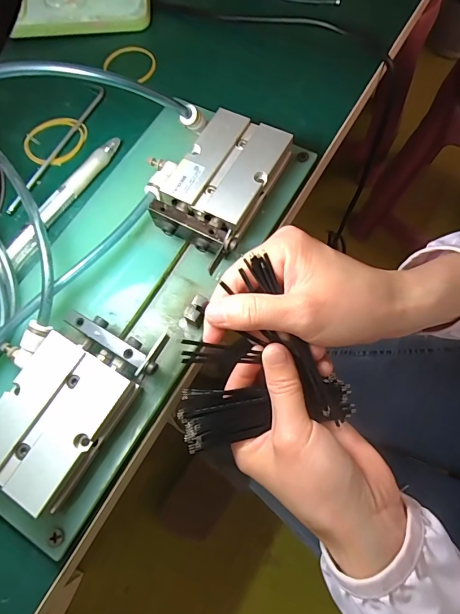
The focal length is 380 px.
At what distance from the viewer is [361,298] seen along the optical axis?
0.641 feet

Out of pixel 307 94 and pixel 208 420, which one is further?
pixel 307 94

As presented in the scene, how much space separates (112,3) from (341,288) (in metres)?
0.320

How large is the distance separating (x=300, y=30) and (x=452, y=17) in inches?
48.27

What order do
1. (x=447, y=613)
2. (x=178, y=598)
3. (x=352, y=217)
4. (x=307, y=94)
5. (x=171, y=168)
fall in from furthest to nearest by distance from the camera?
1. (x=352, y=217)
2. (x=178, y=598)
3. (x=307, y=94)
4. (x=171, y=168)
5. (x=447, y=613)

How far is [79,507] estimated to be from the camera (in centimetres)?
19.5

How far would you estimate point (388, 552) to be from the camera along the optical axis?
0.186 metres

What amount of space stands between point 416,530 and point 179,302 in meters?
0.177

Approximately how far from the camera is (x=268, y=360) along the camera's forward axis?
0.208m

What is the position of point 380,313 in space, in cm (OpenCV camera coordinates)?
(7.8, 0.3, 19.6)

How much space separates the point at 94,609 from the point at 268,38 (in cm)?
101.6

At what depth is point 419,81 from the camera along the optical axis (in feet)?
4.353

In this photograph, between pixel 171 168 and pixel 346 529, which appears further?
pixel 171 168

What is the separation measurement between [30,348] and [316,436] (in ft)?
0.527

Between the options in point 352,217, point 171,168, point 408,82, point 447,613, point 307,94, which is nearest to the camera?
point 447,613

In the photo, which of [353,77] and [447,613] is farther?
[353,77]

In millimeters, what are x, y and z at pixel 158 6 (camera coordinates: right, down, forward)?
(-64, -267, 336)

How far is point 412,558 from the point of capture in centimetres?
18.6

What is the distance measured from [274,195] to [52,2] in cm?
26.9

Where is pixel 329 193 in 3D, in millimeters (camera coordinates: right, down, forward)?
(288, -331, 1097)

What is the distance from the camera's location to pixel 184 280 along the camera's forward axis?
9.14 inches

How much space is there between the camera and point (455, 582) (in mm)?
192

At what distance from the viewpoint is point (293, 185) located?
25.3 cm
